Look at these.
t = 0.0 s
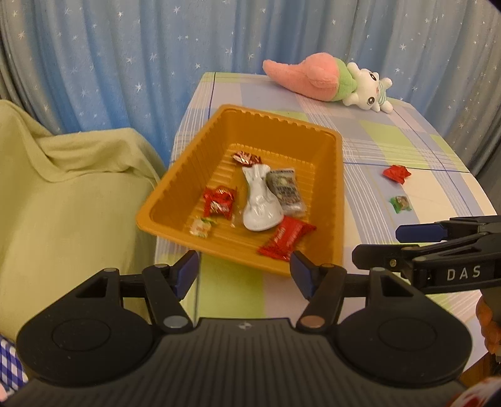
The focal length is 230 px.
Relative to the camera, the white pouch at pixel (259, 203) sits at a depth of 29.8 centimeters.
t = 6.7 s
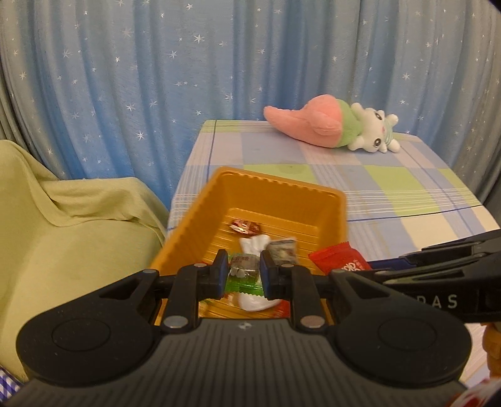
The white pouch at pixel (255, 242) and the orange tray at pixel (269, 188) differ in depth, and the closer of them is the white pouch.
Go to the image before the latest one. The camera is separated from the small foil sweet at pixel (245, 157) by 37.1 centimeters.
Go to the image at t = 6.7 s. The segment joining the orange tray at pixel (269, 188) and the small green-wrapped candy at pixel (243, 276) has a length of 24.4 centimeters.
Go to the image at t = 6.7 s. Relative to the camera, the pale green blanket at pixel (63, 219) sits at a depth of 79.0 centimeters.
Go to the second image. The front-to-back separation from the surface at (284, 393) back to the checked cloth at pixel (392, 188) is 42.5 centimeters.
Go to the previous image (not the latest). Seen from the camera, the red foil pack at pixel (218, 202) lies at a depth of 30.6 centimeters.
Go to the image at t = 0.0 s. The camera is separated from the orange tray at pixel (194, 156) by 30.9 centimeters.
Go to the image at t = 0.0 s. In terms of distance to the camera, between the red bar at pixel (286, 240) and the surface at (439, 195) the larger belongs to the surface at (439, 195).
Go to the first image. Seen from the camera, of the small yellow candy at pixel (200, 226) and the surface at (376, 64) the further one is the surface at (376, 64).
